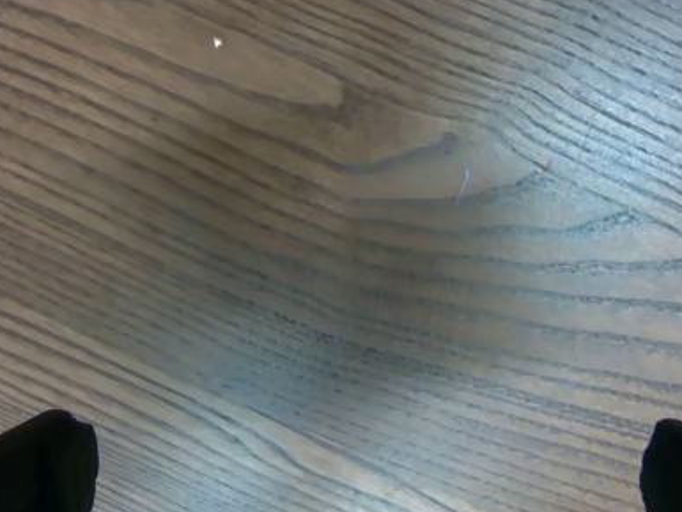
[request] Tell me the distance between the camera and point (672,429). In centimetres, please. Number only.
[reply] 8.8
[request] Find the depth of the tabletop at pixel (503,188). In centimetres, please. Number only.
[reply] 18.4
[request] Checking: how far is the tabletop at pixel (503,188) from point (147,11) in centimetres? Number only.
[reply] 12.9
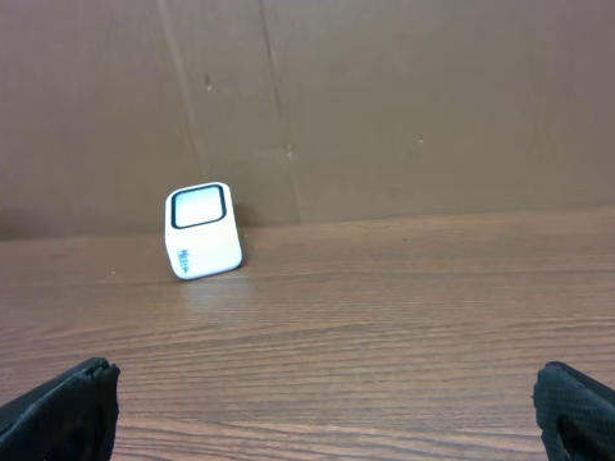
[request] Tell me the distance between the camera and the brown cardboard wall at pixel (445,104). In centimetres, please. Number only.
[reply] 54.1
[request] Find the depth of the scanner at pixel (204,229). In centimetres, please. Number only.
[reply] 53.8
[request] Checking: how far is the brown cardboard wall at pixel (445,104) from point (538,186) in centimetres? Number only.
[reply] 17.6
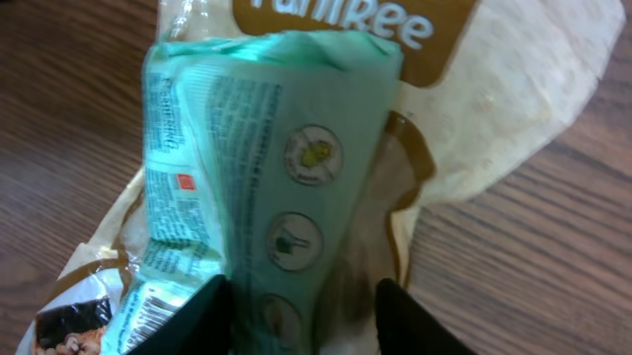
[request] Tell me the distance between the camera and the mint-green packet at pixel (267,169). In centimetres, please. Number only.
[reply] 8.2
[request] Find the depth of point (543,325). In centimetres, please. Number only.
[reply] 12.0
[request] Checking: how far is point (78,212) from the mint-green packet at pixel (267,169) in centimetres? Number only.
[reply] 12.9
